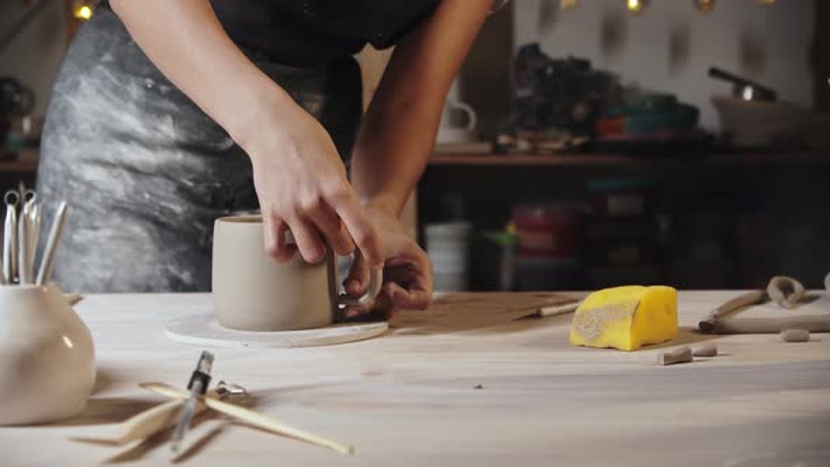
Prompt: What is the depth value of the yellow sponge on table at (626, 318) in inches?
Response: 45.0

Prompt: Can you estimate how wide the red container at (549, 229) actually is in inches?
Response: 4.5

